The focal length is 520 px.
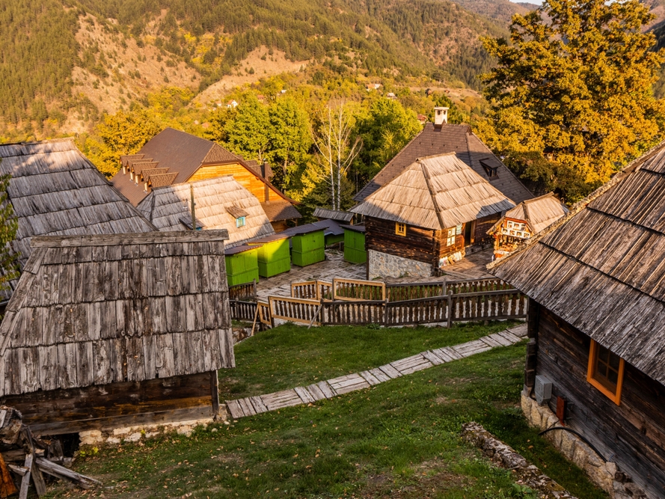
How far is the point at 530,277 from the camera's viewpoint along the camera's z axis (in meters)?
9.26

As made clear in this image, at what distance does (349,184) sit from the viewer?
144ft

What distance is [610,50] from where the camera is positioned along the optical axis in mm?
30128

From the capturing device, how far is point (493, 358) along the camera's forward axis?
13379 mm

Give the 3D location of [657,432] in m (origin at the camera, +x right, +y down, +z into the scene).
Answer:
(4.50, 2.52, 7.31)

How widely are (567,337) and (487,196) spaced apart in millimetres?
17341

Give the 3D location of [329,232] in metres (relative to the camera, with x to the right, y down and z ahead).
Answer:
(-0.20, -1.09, 32.76)

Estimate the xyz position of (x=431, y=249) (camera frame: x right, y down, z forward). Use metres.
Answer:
(4.56, 0.00, 23.98)

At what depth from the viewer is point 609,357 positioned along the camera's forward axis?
8.27 m

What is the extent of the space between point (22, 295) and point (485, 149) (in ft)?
86.0

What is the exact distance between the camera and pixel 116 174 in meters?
45.2

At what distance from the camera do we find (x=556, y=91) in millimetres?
30510

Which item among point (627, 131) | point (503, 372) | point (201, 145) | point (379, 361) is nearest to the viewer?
point (503, 372)

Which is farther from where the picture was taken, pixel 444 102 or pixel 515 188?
pixel 444 102

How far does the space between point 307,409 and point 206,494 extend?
13.4ft

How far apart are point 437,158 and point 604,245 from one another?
1729cm

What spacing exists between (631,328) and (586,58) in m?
27.6

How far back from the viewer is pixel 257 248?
28.3 m

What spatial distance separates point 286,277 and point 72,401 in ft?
62.0

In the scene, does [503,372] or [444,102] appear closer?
[503,372]

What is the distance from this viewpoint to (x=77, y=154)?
19.3 metres

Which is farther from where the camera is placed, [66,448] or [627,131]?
[627,131]

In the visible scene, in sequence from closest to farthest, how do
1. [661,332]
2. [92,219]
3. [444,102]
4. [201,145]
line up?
1. [661,332]
2. [92,219]
3. [201,145]
4. [444,102]
